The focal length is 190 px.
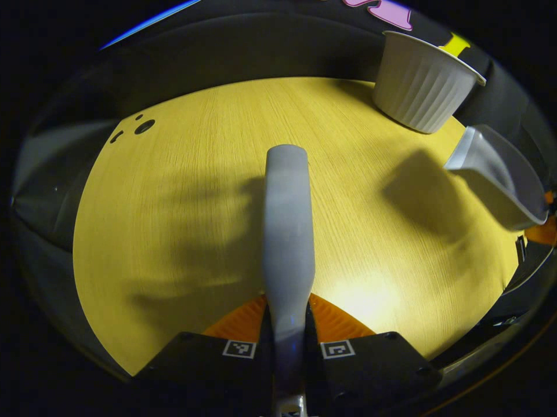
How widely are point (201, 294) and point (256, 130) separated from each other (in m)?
0.247

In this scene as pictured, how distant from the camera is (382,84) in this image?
230mm

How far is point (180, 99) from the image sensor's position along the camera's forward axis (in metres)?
0.305

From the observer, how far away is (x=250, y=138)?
0.237 m

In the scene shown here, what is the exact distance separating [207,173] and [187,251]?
109 mm

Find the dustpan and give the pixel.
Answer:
[498,174]

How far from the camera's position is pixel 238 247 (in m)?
0.178

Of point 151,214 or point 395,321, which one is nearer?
point 395,321

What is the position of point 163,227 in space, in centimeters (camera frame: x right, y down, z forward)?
(-13.5, 2.5, 18.7)

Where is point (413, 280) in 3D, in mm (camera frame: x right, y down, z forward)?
(151, 92, 153)

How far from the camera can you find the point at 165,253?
0.175 meters

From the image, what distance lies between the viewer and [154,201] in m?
0.202

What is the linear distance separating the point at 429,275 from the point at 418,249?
0.141ft

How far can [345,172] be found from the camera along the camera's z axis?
0.694 ft

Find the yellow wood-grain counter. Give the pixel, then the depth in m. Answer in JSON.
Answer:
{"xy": [196, 191], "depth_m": 0.205}

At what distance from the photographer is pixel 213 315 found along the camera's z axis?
0.484ft

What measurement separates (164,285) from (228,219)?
115 millimetres

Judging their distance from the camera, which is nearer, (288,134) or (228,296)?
(228,296)
